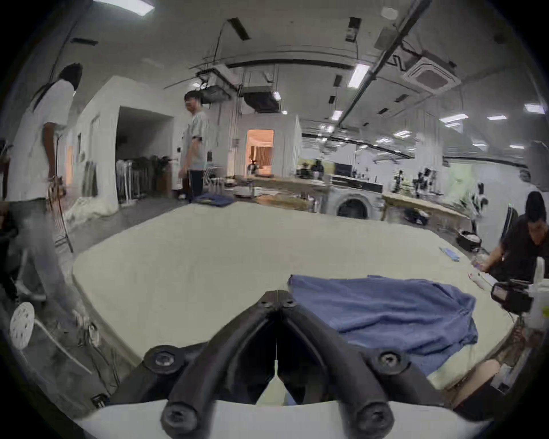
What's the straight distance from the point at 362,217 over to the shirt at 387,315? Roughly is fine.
about 152 cm

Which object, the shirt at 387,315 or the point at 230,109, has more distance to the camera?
the point at 230,109

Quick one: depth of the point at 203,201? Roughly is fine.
about 103 cm

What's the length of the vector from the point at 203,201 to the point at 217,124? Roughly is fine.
about 584 cm

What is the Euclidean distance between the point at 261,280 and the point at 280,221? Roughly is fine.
about 50 cm

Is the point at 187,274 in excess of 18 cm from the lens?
yes

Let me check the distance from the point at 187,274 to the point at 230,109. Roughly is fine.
about 657 cm

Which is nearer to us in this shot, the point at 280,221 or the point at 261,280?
the point at 261,280

